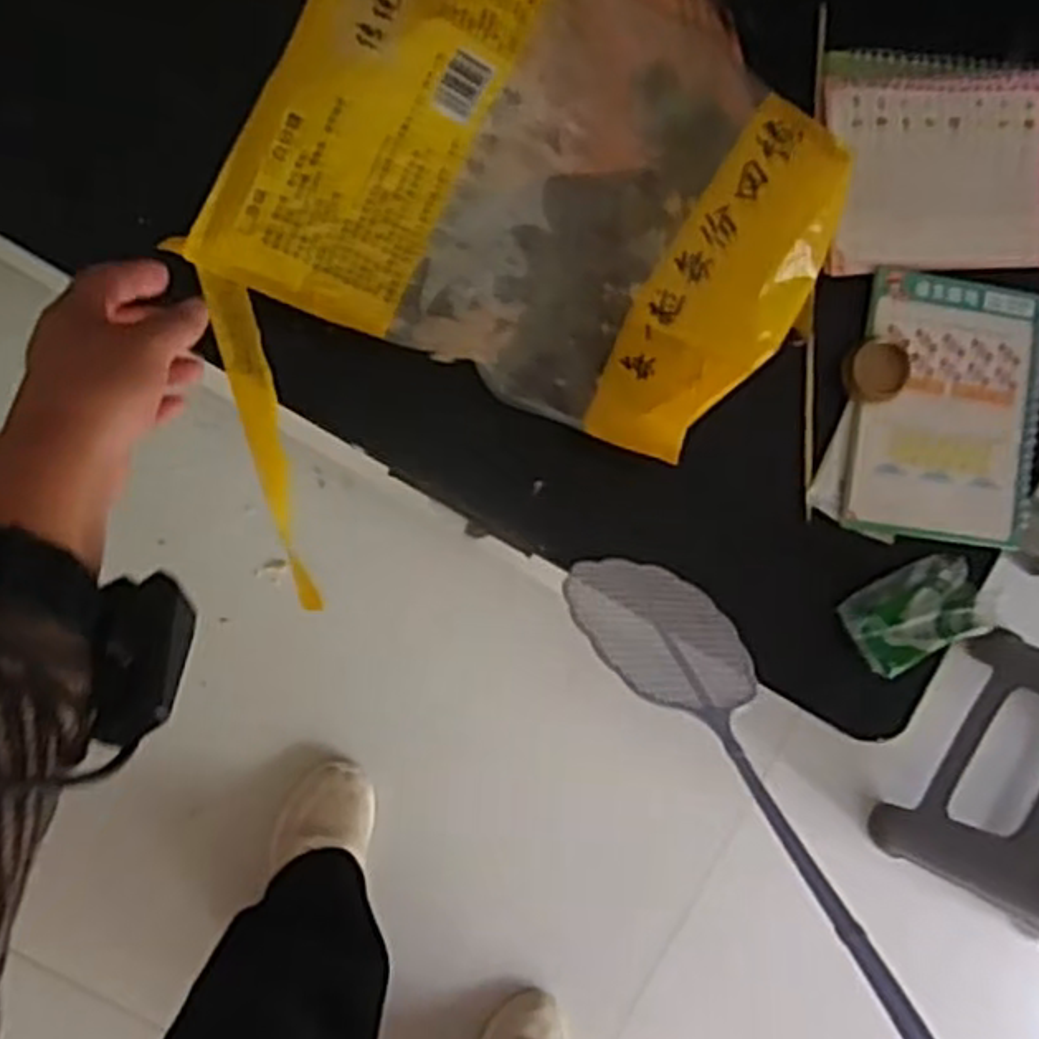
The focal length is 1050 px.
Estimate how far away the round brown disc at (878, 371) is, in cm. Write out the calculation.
Opposite edges: (845, 371), (910, 371)
Physical size ≈ 4.2 cm
Size in the image = 910 - 845 = 65 px
Depth = focal length * physical size / size in the image = 1050 * 4.2 / 65 = 67.8 cm
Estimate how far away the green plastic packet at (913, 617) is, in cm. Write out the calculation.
Opposite edges: (854, 646), (974, 583)
Physical size ≈ 8.9 cm
Size in the image = sqrt((974 - 854)^2 + (646 - 583)^2) = 136 px
Depth = focal length * physical size / size in the image = 1050 * 8.9 / 136 = 68.7 cm
